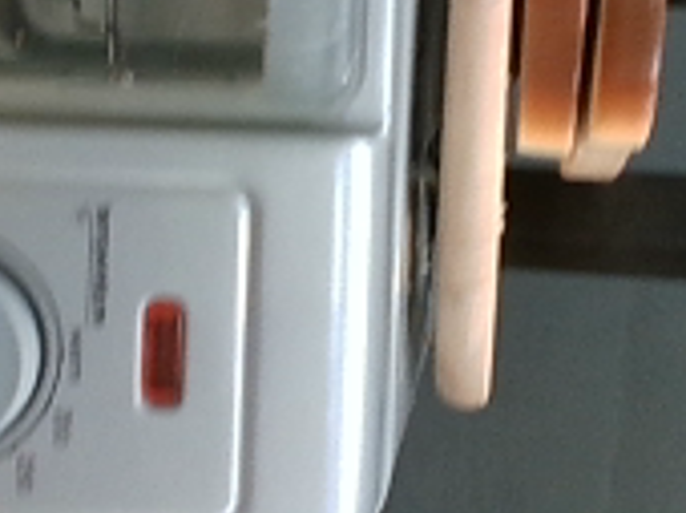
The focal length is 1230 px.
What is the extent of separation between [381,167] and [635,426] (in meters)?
0.347

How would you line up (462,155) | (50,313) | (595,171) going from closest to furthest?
(50,313) → (462,155) → (595,171)

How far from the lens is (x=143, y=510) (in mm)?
214

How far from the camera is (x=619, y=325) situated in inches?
21.06

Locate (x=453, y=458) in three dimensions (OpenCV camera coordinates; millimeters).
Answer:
(48, 87, 550)

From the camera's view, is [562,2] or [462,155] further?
[562,2]

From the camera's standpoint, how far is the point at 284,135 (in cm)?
21.1

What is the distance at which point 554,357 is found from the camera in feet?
1.771

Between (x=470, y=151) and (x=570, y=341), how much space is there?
1.048 ft

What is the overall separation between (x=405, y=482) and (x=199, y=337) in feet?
1.173

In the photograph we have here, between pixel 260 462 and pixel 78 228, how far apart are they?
0.051 metres

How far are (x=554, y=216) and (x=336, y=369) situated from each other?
0.145 m

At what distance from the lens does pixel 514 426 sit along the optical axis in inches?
21.44

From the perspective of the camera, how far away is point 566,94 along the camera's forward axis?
0.260 metres

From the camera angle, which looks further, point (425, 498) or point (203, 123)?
point (425, 498)

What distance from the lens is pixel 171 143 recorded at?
208mm

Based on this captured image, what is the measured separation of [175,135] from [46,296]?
3.5 cm

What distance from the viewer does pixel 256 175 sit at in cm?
21.0

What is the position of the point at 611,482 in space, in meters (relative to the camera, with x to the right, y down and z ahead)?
(0.112, 0.094, 0.539)

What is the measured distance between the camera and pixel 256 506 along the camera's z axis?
0.712ft

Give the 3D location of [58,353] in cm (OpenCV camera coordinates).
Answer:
(-4.8, 1.6, 20.9)

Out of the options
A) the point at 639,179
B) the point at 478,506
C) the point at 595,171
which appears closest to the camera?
the point at 595,171

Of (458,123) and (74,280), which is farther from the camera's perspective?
(458,123)
